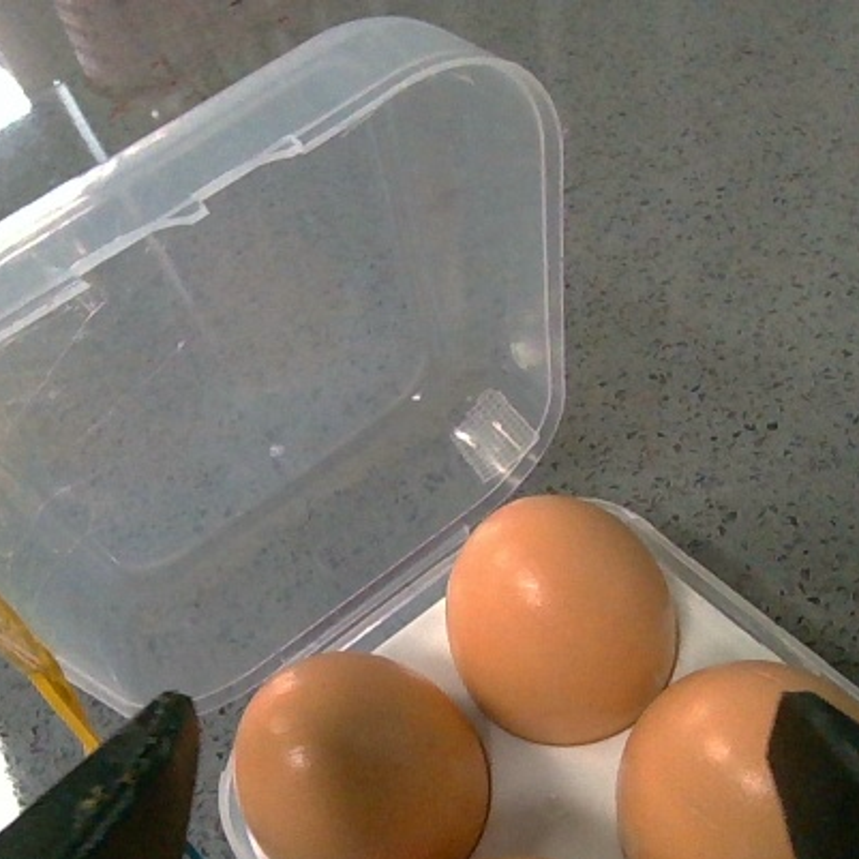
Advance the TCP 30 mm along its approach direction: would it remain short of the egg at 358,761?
no

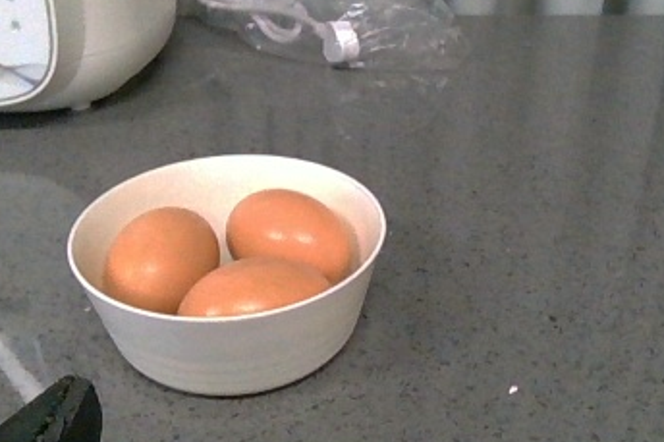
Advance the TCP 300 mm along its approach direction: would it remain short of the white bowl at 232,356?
no

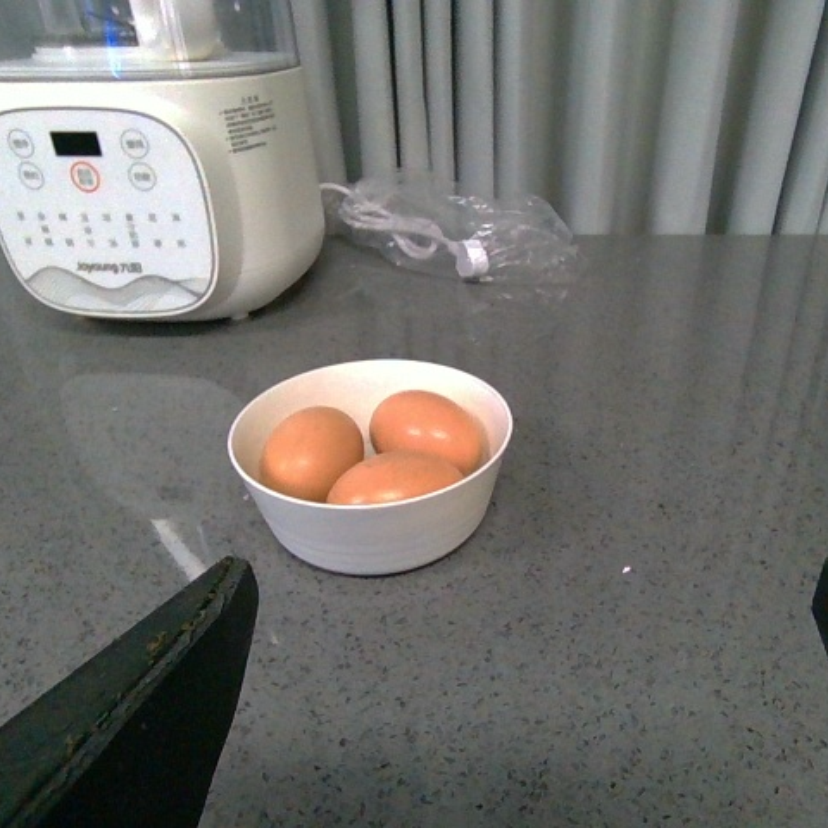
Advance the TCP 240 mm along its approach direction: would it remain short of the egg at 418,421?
no

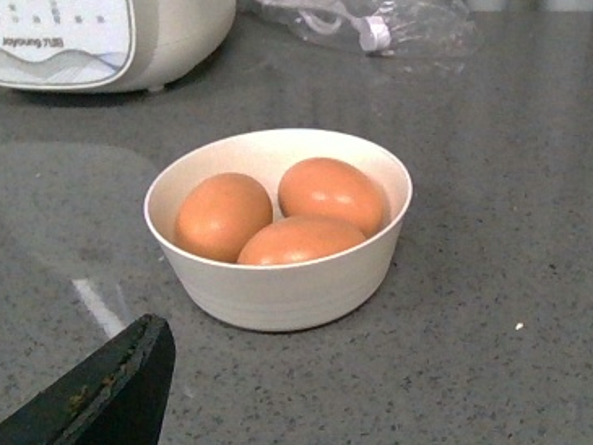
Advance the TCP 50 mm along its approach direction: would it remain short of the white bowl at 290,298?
yes

